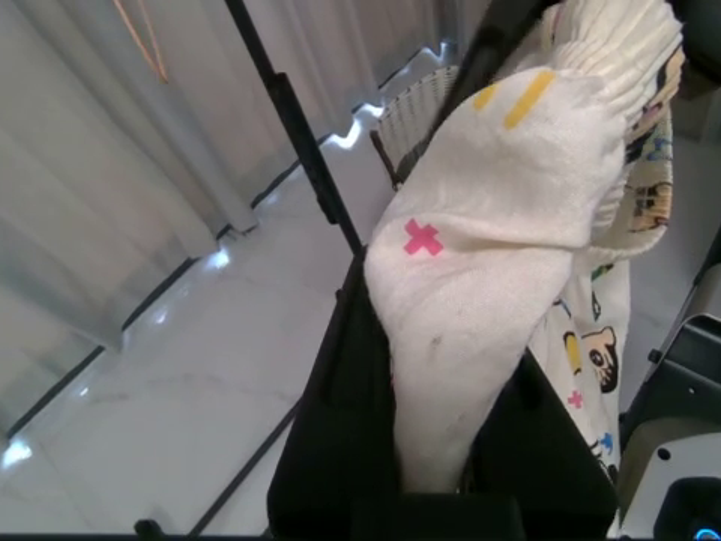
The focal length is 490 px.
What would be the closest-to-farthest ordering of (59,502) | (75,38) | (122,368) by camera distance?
(75,38) < (59,502) < (122,368)

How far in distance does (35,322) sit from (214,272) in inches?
19.40

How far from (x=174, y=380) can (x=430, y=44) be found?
5.117 ft

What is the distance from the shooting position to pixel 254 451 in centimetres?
115.8

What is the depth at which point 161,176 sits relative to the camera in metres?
1.372

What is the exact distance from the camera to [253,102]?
1.501 metres

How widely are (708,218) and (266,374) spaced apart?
1187mm

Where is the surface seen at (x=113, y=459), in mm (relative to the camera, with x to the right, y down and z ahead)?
(-632, 483, 1248)

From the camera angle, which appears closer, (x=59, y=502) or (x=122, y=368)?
(x=59, y=502)

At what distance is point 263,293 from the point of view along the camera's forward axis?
4.742 feet

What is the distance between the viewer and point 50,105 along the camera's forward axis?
1144mm

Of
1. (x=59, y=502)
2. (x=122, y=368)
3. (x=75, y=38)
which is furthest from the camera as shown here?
(x=122, y=368)

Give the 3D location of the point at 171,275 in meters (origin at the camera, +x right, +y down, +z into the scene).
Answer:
(-0.593, 0.017, 1.543)

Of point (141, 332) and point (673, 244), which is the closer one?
point (673, 244)

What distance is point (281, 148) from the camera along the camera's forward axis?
1.664 m

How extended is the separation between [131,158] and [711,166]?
1550mm

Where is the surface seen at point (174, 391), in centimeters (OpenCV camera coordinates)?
(-50.2, 32.8, 132.3)

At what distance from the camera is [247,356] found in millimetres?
1329

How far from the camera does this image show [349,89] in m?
1.740

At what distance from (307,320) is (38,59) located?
2.820 feet

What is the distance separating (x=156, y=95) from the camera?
4.035 ft

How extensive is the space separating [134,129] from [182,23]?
29.6cm

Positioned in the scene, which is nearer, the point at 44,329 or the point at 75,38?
the point at 75,38
